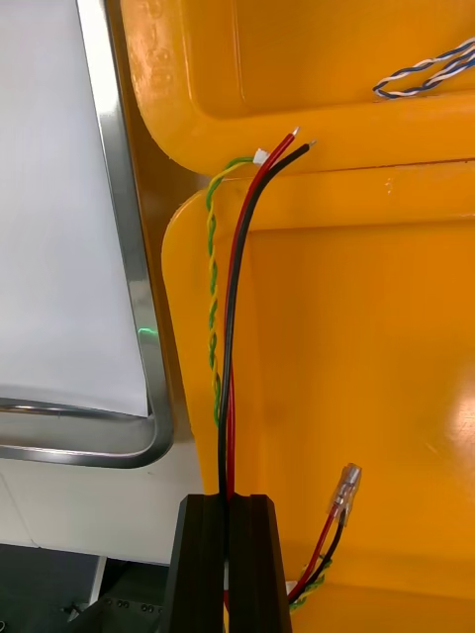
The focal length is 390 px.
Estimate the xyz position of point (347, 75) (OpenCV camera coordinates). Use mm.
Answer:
(46, -93, 149)

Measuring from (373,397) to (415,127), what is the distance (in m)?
0.141

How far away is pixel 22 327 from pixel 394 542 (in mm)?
270

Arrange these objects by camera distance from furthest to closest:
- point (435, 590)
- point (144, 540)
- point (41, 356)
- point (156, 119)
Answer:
1. point (144, 540)
2. point (435, 590)
3. point (41, 356)
4. point (156, 119)

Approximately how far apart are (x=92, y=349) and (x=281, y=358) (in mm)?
107

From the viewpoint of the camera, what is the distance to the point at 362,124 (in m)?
0.111

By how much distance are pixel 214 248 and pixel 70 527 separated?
29.7cm

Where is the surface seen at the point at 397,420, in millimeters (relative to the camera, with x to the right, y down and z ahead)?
(92, 57, 213)

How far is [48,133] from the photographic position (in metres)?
0.175

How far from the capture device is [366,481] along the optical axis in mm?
235

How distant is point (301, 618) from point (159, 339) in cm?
23.3

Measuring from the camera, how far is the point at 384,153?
11.4 centimetres

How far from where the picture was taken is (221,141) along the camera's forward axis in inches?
4.27

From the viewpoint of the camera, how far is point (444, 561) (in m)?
0.252

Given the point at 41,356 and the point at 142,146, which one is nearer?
the point at 142,146

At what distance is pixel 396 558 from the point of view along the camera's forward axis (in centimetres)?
25.9

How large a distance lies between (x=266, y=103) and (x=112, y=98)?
60 millimetres

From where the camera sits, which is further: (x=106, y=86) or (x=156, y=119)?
(x=106, y=86)

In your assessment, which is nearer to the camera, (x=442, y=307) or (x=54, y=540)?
(x=442, y=307)

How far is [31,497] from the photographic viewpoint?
0.989ft

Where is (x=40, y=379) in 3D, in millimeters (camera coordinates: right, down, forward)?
(-117, 39, 240)

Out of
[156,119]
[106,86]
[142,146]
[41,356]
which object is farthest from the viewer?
[41,356]

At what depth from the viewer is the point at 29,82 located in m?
0.167
